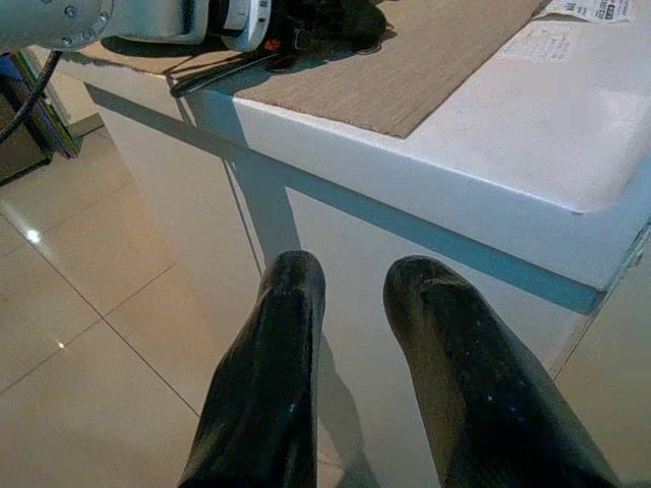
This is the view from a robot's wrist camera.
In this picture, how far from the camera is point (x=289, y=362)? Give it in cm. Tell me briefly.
6.3 cm from the camera.
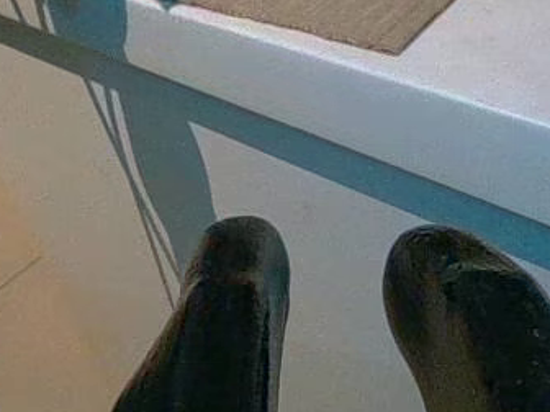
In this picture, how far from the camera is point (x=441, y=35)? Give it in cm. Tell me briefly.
22.4 cm from the camera.
